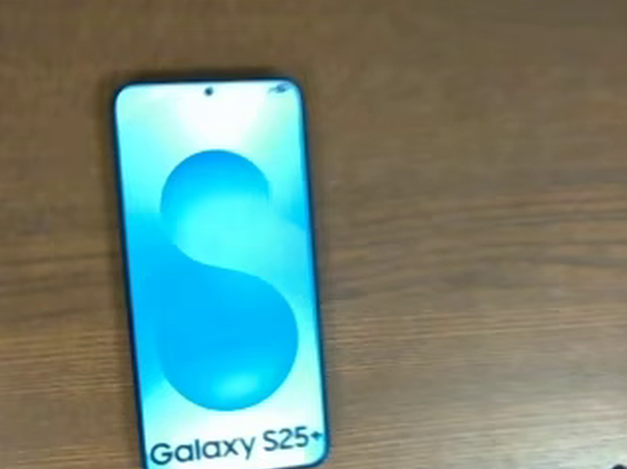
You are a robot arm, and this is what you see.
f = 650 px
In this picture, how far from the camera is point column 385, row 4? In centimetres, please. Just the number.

28.1

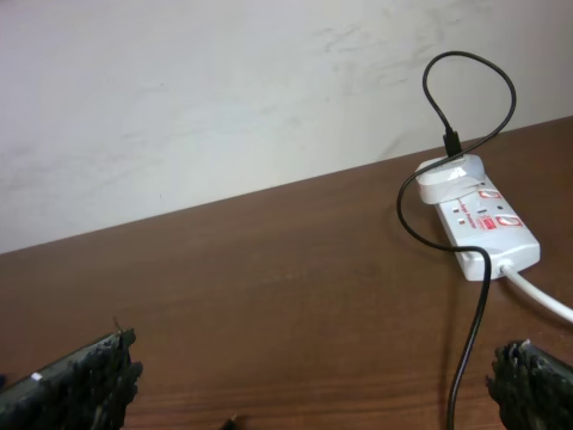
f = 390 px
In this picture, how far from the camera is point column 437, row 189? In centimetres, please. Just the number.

39.6

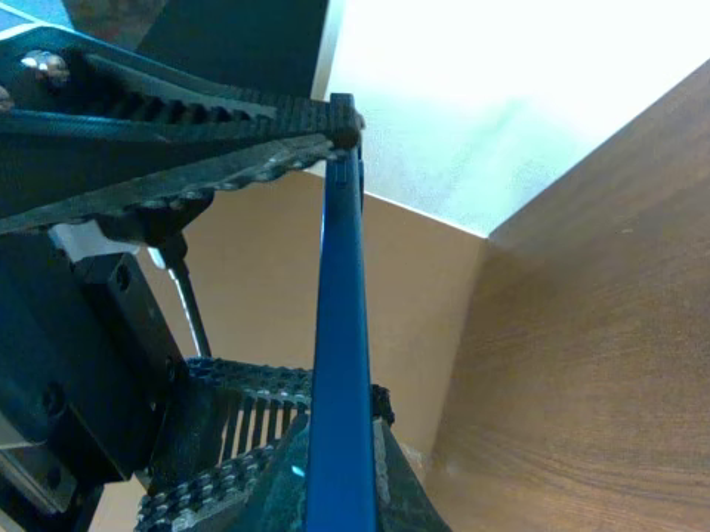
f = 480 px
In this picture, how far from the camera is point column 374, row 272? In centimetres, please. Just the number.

84.6

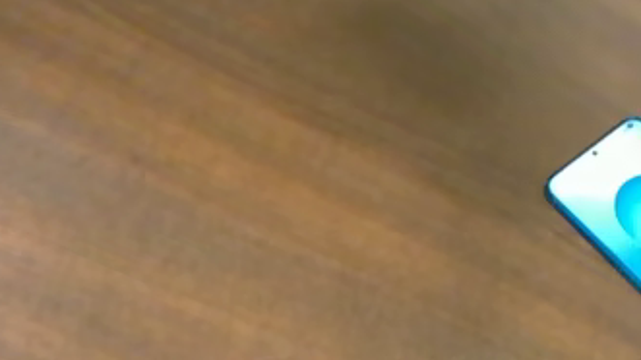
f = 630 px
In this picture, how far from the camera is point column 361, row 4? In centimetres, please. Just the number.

55.8

